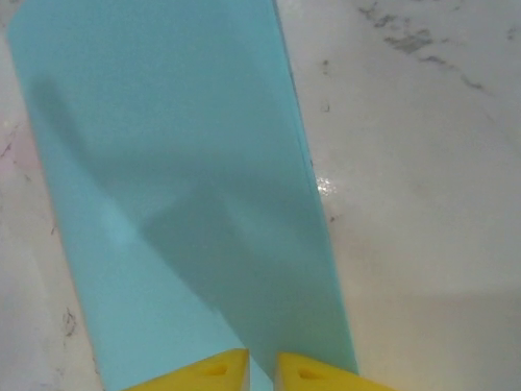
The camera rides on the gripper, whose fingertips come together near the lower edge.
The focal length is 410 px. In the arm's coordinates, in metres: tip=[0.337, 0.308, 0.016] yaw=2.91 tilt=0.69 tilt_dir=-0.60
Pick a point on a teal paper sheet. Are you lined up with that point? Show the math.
Teal paper sheet: at (152, 62)
Where the gripper would land if lowered vertically: (272, 367)
Error right in the picture ≈ -0.034 m
Error up in the picture ≈ 0.071 m
Picture right, in the arm's axes = (cos(yaw), sin(yaw)) = (cos(2.91), sin(2.91)) = (-0.973, 0.230)
Picture up, in the arm's axes = (-sin(yaw), cos(yaw)) = (-0.230, -0.973)
Move = error right × picture right + error up × picture up = -0.034 × (-0.973, 0.230) + 0.071 × (-0.230, -0.973) = (0.017, -0.077) m
New position = tip + move = (0.337, 0.308) + (0.017, -0.077) = (0.354, 0.231) m
Length of the move = √(0.017² + (-0.077)²) = 0.079 m
Lined up (within 0.02 m)? 0.079 ≥ 0.02, so no
